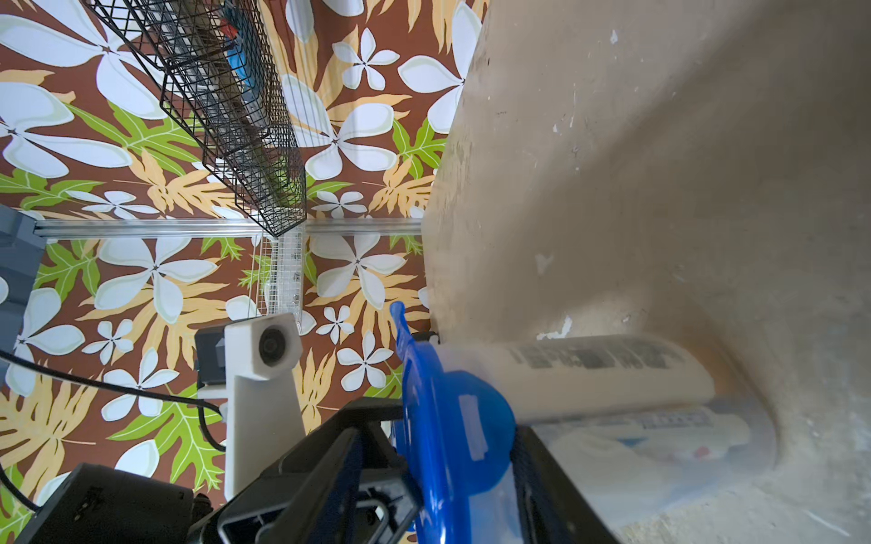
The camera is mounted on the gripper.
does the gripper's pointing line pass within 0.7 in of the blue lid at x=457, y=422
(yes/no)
yes
